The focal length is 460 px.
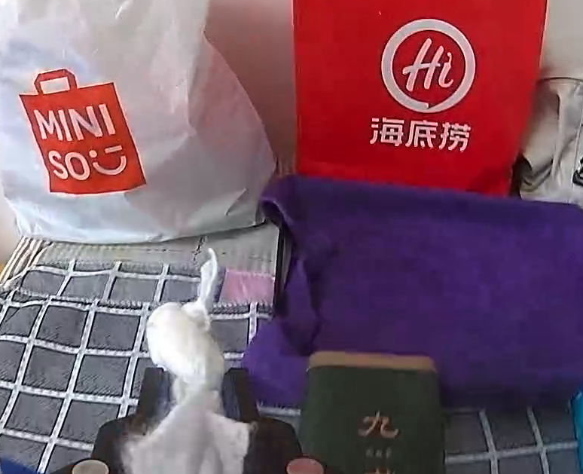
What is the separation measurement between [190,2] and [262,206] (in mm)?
187

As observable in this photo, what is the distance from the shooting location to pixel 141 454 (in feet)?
0.260

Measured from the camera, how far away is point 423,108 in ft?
1.290

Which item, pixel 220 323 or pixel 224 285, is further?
pixel 224 285

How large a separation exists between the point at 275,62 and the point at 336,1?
14.0 cm

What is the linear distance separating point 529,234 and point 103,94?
41.2 centimetres

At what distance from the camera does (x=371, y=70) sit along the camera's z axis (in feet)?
1.223

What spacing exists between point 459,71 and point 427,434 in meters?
0.294

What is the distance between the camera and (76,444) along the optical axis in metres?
0.257

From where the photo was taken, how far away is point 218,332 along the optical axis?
33.9 cm

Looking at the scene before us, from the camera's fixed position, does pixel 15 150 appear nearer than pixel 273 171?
Yes

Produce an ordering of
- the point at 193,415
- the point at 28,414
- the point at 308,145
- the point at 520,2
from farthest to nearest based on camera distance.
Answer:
the point at 308,145 > the point at 520,2 > the point at 28,414 > the point at 193,415

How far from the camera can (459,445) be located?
278 millimetres

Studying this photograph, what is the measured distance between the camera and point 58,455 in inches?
9.70

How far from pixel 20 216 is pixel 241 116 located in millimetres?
237

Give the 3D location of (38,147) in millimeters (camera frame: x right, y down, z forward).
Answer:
(-197, -75, 323)

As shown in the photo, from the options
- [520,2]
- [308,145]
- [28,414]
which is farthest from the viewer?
[308,145]

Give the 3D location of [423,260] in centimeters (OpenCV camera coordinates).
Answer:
(12.1, 2.0, 40.8)

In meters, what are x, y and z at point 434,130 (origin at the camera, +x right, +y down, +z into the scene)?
(0.134, -0.097, 0.407)

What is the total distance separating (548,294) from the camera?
38.4 centimetres

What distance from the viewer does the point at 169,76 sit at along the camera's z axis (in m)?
0.287

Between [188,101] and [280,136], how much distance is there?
18.9 cm

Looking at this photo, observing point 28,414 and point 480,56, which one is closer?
point 28,414
